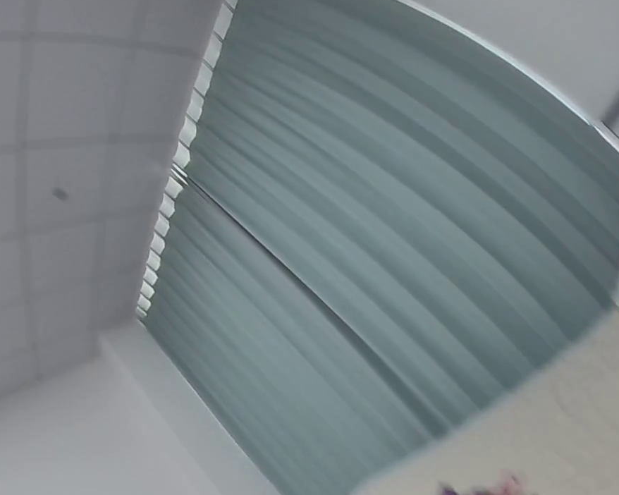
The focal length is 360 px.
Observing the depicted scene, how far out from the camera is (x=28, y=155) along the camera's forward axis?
1769 mm

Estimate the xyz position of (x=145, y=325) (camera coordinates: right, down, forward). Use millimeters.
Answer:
(-1680, 747, 3461)

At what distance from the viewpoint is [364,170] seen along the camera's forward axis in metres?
1.98

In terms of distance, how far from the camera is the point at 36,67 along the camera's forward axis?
61.03 inches

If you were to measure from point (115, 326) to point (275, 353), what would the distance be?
6.207 feet

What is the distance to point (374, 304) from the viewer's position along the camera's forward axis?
2.05 meters

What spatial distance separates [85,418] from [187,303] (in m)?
1.51

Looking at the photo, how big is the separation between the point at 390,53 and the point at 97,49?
1.50 metres

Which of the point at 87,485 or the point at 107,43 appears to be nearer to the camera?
the point at 107,43

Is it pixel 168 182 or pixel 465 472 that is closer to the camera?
pixel 465 472

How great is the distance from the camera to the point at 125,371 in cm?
299.6

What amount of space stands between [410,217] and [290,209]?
2.414ft

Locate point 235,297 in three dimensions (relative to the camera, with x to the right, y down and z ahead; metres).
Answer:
(-0.537, 0.359, 2.646)

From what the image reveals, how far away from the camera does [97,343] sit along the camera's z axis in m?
3.23

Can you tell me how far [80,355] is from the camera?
3095 mm

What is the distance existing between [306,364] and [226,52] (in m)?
2.11

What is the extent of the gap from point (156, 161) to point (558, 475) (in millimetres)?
2822

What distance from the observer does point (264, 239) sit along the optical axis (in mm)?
2417

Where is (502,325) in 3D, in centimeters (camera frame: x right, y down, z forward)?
(93.9, 32.6, 167.8)

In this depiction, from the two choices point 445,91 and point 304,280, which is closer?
point 445,91

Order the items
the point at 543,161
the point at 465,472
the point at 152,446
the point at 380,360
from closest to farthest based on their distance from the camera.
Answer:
the point at 465,472 → the point at 543,161 → the point at 380,360 → the point at 152,446

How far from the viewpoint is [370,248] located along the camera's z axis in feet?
6.63

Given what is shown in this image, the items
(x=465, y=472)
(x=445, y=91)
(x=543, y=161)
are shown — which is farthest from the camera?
(x=445, y=91)
